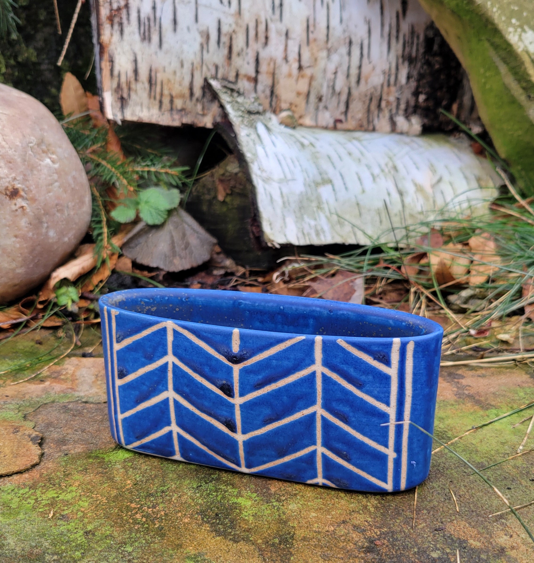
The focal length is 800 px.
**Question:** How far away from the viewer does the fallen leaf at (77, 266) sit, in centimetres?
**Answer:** ~59.5cm.

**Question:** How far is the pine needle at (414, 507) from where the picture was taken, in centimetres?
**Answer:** ~38.8cm.

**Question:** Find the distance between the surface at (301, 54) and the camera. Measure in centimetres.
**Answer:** ~67.7cm.

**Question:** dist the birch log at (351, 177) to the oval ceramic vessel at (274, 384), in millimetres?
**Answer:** ~311mm.

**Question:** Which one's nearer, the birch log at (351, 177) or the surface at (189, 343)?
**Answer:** The surface at (189, 343).

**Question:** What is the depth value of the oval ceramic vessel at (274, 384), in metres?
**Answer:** ~0.393m.

